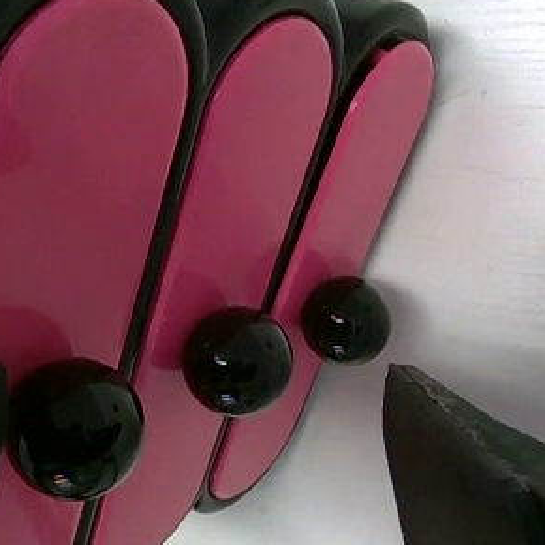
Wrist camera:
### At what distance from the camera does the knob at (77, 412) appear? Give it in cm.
Roughly 15.4cm from the viewpoint.

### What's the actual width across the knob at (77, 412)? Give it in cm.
I'd put it at 2.7cm.

